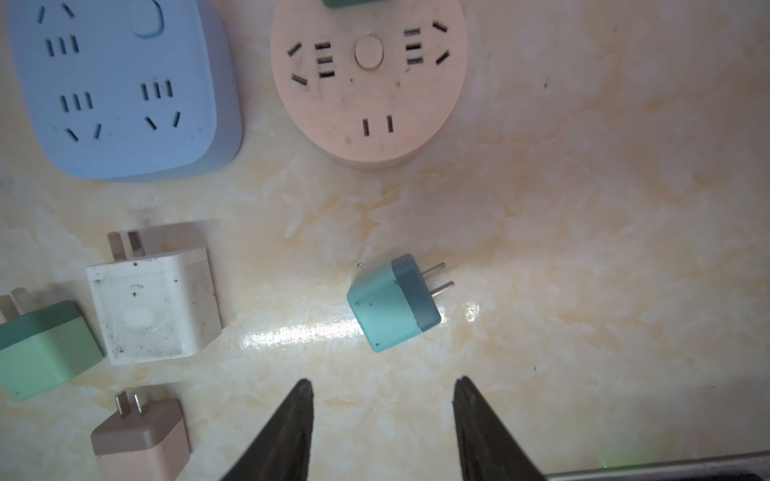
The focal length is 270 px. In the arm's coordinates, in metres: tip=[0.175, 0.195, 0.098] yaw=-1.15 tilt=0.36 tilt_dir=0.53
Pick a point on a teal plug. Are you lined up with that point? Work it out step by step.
Teal plug: at (391, 303)
Spot straight below the gripper: (384, 321)
Gap right in the image: about 0.004 m
Gap up in the image: about 0.011 m
Image right, in the arm's axes = (cos(yaw), sin(yaw)) = (cos(-1.15), sin(-1.15)) = (0.408, -0.913)
Image up, in the arm's axes = (-sin(yaw), cos(yaw)) = (0.913, 0.408)
Move = gap right * image right + gap up * image up = 0.004 * (0.408, -0.913) + 0.011 * (0.913, 0.408) = (0.012, 0.001) m
Target = tip + move = (0.175, 0.195) + (0.012, 0.001) = (0.187, 0.196) m
Distance to move = sqrt(0.012^2 + 0.001^2) = 0.012 m
Lined up (within 0.02 m)? 0.012 < 0.02, so yes
